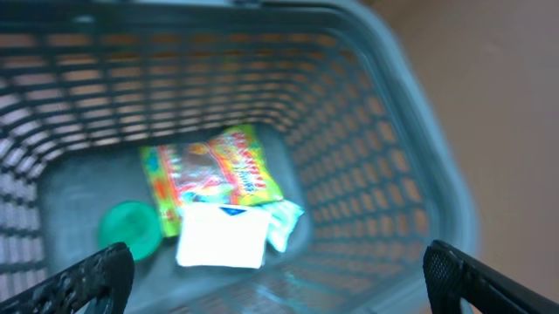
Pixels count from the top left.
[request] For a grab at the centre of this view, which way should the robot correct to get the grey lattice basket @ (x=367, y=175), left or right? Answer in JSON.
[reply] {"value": "right"}
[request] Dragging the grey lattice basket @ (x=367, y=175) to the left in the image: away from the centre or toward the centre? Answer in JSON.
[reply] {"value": "toward the centre"}
